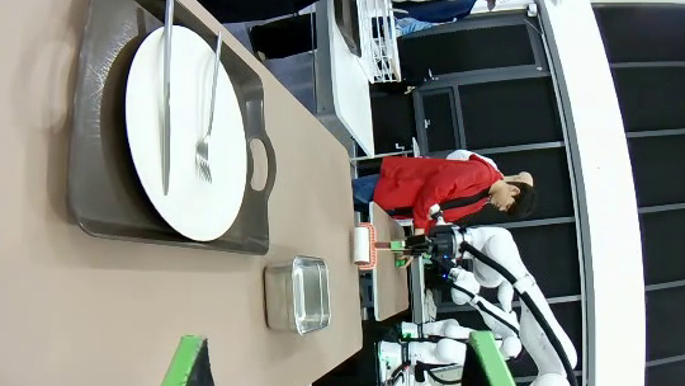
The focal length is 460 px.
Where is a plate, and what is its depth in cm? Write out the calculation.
Position in the image: (188, 147)
Endpoints: (171, 53), (205, 240)
Size in pixels = √((205 - 171)² + (240 - 53)²) = 190 px
Actual size ≈ 22.0 cm
Depth = focal length · actual size / size in pixels = 460 · 22.0 / 190 = 53.3 cm
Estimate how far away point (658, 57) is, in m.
3.645
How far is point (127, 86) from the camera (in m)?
0.404
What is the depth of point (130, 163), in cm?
43.1
